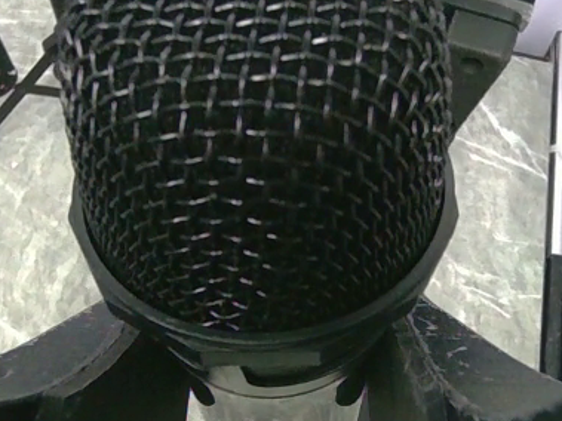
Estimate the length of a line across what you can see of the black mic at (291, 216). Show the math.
Actual span ≈ 5.0 cm
Opposite edges: (79, 238), (452, 200)
Span in the image = √((452 − 79)² + (238 − 200)²) = 375 px
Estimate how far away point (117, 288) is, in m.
0.08
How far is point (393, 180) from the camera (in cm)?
7.2
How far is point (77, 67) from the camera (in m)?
0.07
